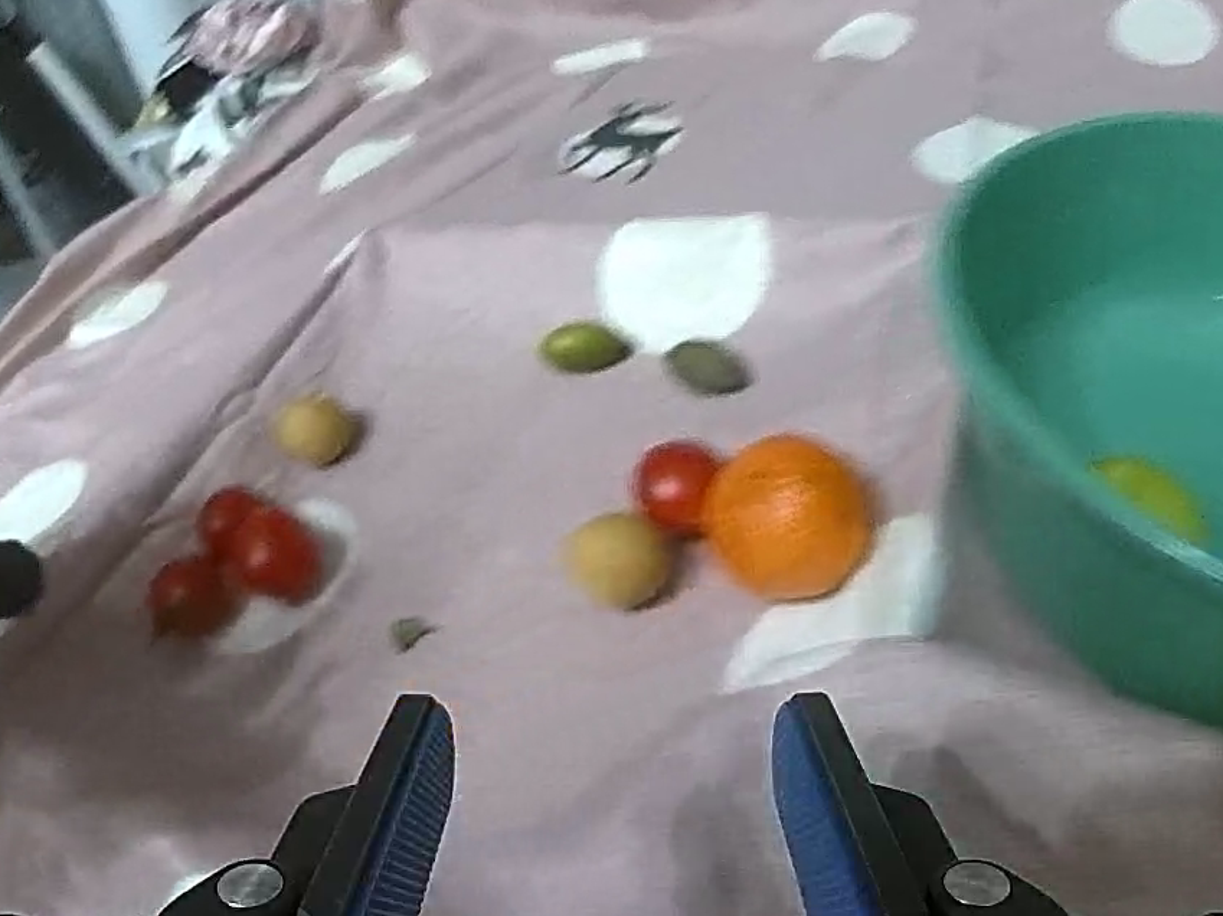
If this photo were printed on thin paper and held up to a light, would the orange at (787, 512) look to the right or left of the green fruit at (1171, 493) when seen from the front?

left

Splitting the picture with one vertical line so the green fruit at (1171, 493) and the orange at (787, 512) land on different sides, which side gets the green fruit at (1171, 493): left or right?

right

